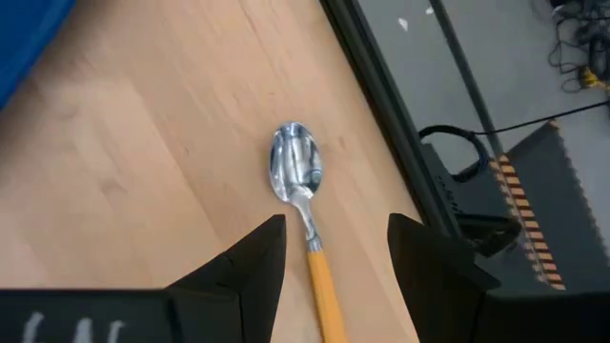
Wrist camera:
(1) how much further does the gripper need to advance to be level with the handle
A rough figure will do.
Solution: Something like 8 centimeters.
